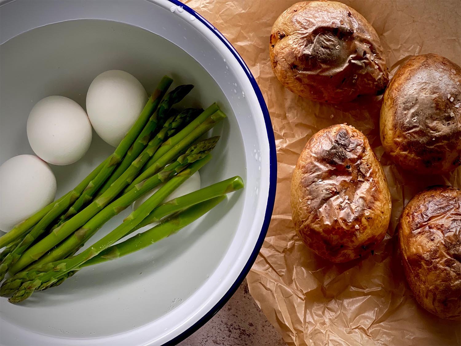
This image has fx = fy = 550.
1. Give your best guess for how wide the white eggshell at 115,104 is. I need it in meters. No need to be exact.
0.04
2. Give me the width of the baked potato at 340,194, please. I need it in meters. No need to be exact.
0.07
3. will need to grip the asparagus spear at 138,239, how wide is it
I need it in meters. No need to be exact.
0.01
4. Could you estimate how far the baked potato at 340,194 is from the camera? I need it in meters. No need to be exact.
0.39
